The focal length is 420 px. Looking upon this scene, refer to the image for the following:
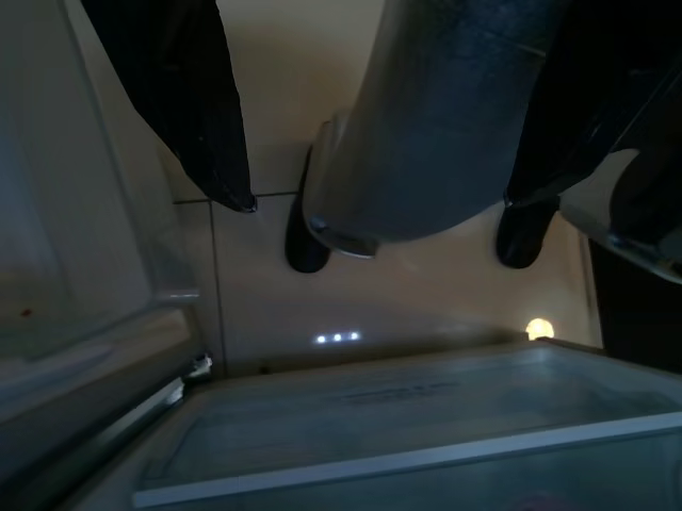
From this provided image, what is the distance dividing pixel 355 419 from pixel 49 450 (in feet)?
0.84

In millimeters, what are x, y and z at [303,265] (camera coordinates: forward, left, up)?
(580, 54, -2)

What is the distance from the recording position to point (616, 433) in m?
0.33

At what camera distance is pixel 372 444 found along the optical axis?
0.34m

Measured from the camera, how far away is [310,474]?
1.011 ft

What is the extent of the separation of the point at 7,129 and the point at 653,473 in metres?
0.53

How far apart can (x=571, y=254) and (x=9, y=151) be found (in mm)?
696

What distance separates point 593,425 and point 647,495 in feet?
0.28

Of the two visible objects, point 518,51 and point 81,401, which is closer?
point 518,51

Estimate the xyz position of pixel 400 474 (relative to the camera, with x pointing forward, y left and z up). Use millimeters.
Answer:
(321, -43, -160)

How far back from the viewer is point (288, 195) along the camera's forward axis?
586mm

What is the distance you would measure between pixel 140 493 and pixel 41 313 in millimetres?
139

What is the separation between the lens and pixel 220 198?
0.325ft

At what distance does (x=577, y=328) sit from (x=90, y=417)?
658mm

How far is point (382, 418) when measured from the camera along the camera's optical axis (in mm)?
401

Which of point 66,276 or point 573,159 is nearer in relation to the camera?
point 573,159

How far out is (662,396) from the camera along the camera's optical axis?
0.37m

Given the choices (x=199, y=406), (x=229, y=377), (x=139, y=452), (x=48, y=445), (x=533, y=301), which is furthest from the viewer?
(x=533, y=301)

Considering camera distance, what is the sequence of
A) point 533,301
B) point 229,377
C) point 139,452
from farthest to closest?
1. point 533,301
2. point 229,377
3. point 139,452

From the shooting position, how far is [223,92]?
8.5cm

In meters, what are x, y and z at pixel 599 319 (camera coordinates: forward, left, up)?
(0.659, -0.401, -0.088)

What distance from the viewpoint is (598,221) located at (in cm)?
37.9

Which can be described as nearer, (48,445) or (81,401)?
(48,445)
